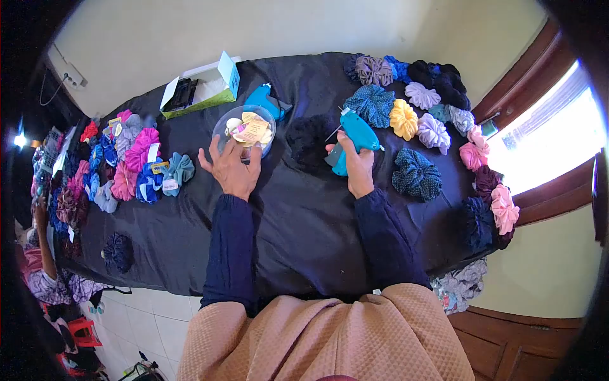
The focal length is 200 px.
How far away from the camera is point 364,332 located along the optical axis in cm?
22.0

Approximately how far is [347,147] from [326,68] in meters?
0.351

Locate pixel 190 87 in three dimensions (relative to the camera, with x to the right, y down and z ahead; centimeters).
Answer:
(-36.4, -33.4, 44.5)

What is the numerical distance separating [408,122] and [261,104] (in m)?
0.388

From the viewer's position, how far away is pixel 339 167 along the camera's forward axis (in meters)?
0.403

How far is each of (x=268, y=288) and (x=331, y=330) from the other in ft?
0.586

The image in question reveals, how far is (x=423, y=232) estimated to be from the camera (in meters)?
0.406

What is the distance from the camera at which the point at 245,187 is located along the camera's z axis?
36.8cm

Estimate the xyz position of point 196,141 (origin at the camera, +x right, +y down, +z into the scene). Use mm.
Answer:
(-317, -154, 467)

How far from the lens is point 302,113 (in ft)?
1.521

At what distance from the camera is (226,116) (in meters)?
0.400

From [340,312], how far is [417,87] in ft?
2.148

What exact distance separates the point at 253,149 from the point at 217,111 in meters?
0.245

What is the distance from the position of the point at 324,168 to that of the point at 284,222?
0.472ft

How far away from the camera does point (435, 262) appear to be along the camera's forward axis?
39.7cm

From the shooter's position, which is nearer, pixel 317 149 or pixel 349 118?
pixel 349 118

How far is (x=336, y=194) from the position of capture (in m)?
0.418

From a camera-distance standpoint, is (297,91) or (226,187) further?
(297,91)

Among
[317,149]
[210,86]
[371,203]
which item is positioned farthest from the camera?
[210,86]

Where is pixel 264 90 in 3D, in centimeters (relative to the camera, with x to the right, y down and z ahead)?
(-12.6, -29.3, 47.2)

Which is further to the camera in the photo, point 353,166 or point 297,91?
point 297,91

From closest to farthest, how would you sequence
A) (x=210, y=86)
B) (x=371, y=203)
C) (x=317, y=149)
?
(x=371, y=203) < (x=317, y=149) < (x=210, y=86)

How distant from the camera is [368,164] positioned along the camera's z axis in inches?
14.51
